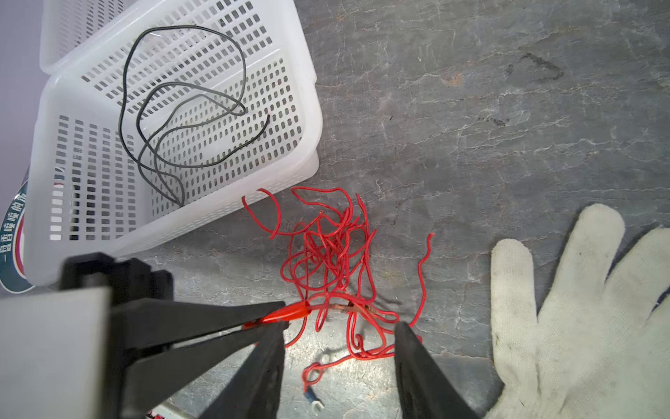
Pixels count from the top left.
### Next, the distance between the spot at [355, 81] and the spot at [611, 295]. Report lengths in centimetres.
about 30.8 centimetres

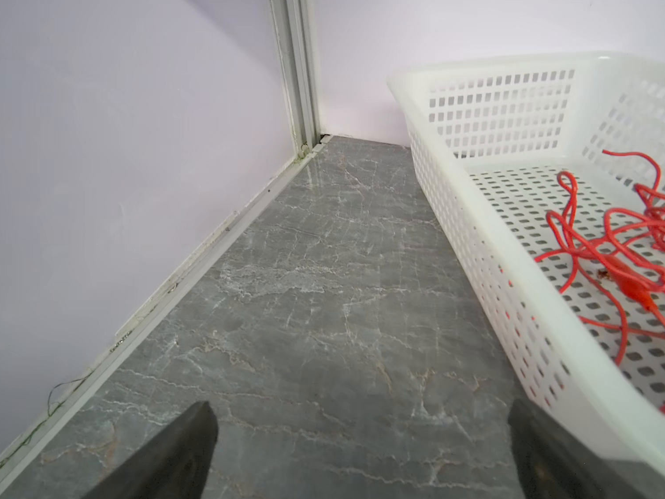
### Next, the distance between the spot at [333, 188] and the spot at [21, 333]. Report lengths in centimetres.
about 28.4 centimetres

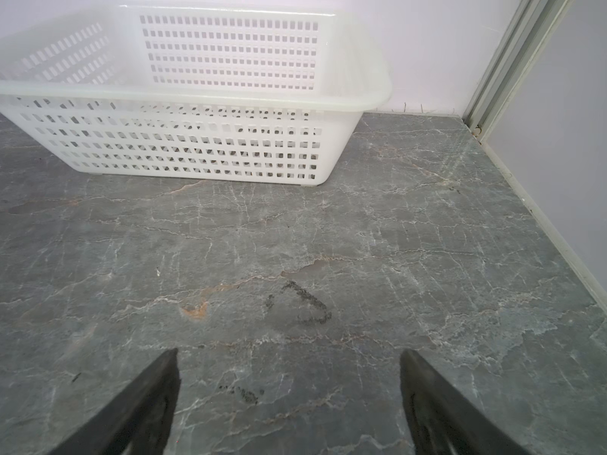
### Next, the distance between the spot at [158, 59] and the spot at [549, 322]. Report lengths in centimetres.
about 52.3 centimetres

